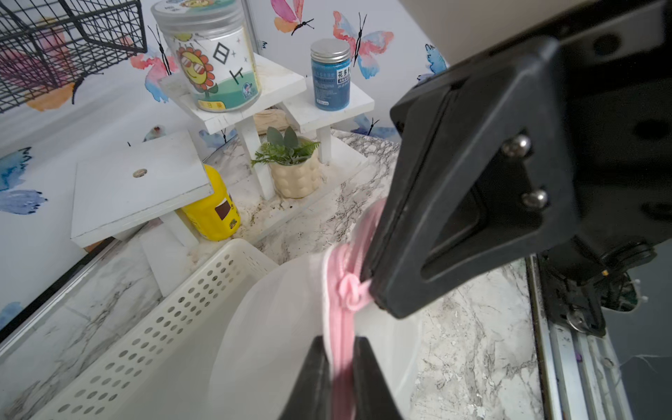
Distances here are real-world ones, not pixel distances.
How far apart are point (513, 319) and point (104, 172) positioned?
2.035 feet

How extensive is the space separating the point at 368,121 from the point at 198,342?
620 millimetres

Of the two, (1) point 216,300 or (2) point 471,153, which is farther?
(1) point 216,300

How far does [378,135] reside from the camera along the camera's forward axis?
70.9cm

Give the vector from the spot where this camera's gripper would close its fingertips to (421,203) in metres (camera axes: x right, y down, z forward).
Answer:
(0.023, -0.053, -0.028)

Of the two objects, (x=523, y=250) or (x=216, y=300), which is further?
(x=216, y=300)

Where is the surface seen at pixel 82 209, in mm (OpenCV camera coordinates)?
(-308, -6, 283)

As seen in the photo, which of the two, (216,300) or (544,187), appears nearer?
(544,187)

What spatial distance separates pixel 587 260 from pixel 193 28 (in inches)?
21.99

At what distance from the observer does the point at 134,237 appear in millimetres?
454

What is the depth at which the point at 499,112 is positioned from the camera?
2.40 inches

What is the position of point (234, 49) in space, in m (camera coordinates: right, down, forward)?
(-0.110, -0.162, 0.247)

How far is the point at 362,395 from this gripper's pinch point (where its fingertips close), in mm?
31

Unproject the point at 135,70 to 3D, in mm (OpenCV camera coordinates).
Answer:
(-380, -251, 438)

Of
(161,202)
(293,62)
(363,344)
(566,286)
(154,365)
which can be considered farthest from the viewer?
(293,62)

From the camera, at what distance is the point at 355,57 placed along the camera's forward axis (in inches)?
22.99

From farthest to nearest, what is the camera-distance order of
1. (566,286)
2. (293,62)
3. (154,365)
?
(293,62) → (566,286) → (154,365)

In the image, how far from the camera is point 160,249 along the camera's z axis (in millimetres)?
422

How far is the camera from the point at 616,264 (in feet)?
1.054

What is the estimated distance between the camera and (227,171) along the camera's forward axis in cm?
56.8

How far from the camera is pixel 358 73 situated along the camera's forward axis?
23.89 inches

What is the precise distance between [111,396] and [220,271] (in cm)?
16.9

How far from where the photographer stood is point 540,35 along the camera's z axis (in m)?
0.069

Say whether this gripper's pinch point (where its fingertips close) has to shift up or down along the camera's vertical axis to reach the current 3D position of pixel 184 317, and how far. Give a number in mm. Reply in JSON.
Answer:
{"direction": "down", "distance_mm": 83}

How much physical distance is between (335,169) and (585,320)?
48.4cm

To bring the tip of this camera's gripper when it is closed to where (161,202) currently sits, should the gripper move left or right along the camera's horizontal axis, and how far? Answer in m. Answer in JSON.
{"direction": "left", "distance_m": 0.218}

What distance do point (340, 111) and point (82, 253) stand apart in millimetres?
526
